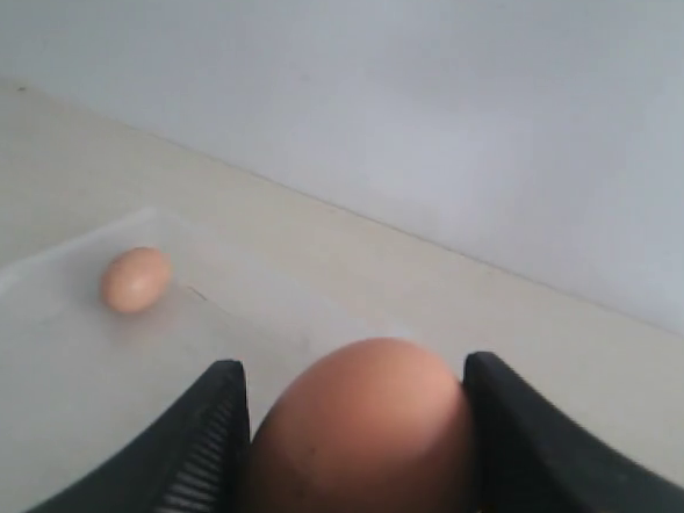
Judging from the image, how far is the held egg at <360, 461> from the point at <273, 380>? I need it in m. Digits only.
0.322
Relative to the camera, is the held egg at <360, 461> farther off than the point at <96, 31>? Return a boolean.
false
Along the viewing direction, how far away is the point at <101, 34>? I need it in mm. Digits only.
624
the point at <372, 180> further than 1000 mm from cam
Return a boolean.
false
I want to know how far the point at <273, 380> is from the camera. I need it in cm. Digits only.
39.8
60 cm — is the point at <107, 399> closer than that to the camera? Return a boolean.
true
